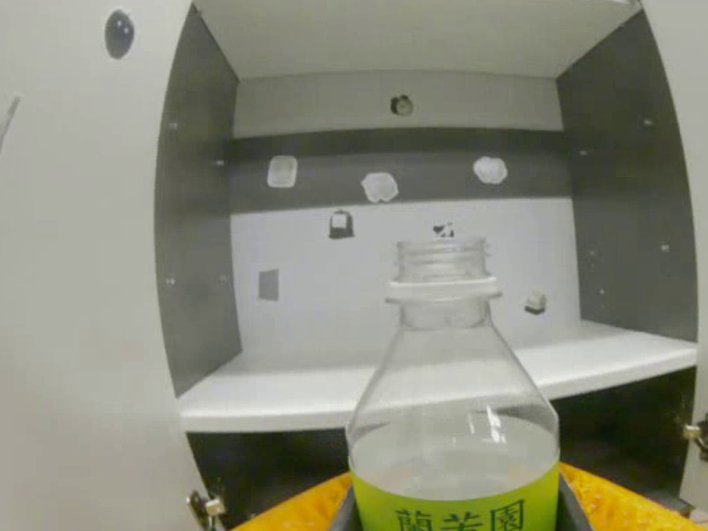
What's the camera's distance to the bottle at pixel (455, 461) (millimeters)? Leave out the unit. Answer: 88
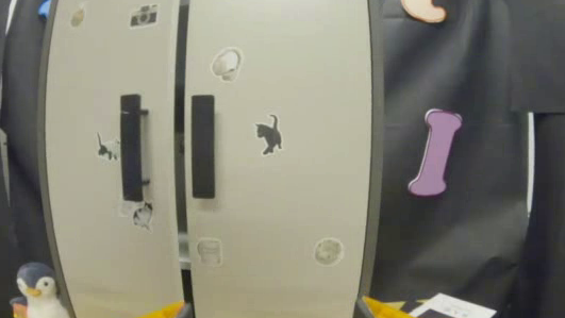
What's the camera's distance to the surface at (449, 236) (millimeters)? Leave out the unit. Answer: 953
